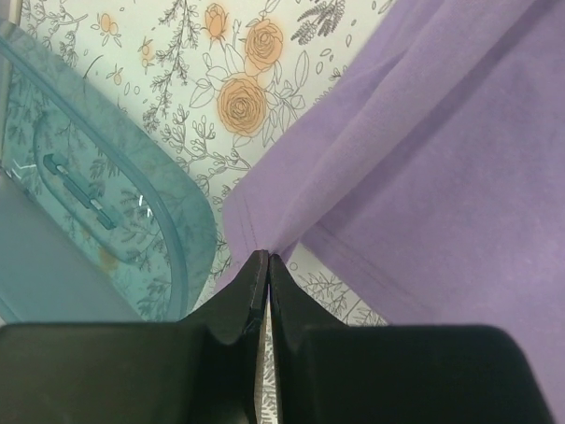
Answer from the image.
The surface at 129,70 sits 28.3 centimeters from the camera.
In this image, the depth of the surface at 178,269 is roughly 20.1 centimeters.
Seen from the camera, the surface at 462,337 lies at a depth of 3.3 centimeters.
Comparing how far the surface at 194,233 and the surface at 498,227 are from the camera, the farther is the surface at 194,233.
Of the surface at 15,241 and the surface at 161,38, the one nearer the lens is the surface at 161,38.
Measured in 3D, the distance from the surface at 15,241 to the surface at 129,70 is 25.1 centimeters.
